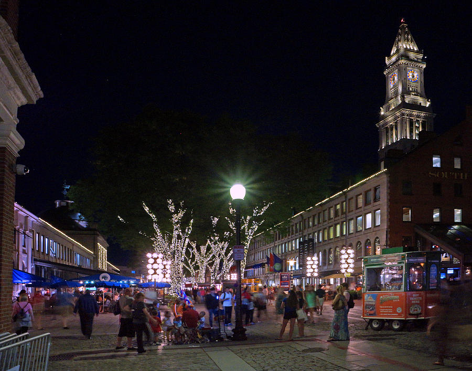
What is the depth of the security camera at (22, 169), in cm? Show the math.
Endpoints: (14, 170), (29, 170)
Actual span ≈ 32.2 cm
Apparent span = 29 − 14 = 15 px
Focal length ≈ 520 px
Distance from the camera = focal length × actual span / apparent span = 520 × 32.2 / 15 = 1116.3 cm
